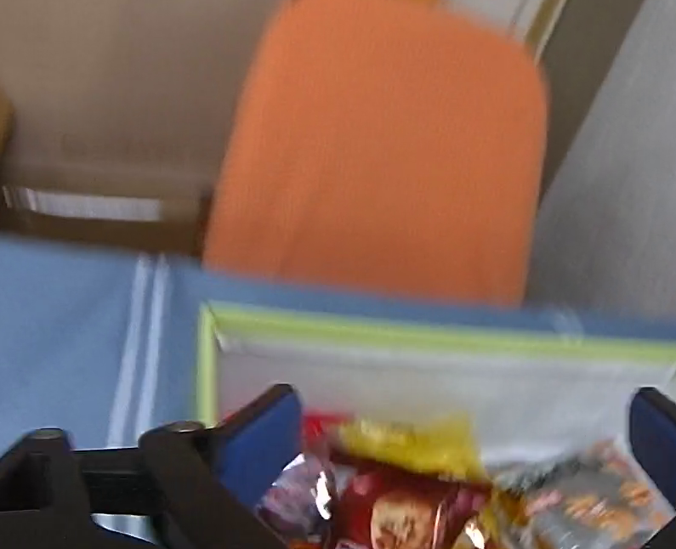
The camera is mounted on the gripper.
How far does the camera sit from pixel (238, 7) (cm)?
67.6 centimeters
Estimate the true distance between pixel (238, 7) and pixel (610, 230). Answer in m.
0.679 meters
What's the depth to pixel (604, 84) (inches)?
40.0 inches
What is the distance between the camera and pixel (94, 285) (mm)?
380 millimeters
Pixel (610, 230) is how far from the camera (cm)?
97.1 centimeters
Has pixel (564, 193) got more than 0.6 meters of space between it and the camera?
yes
